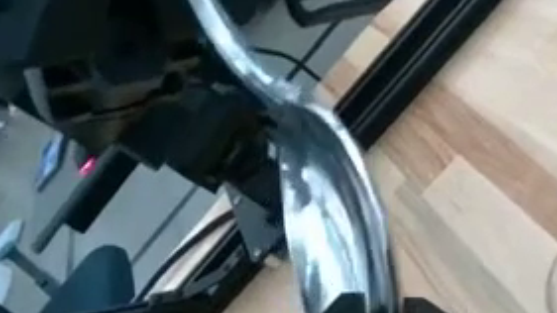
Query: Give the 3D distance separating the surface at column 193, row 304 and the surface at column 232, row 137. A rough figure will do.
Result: 19 cm.
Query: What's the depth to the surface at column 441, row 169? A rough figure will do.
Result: 51 cm.
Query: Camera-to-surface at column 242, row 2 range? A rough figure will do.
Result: 19 cm.
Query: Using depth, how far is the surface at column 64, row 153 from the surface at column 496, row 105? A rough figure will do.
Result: 92 cm.
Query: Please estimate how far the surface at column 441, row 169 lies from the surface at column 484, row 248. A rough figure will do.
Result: 10 cm.
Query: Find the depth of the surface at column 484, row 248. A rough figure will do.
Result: 43 cm.
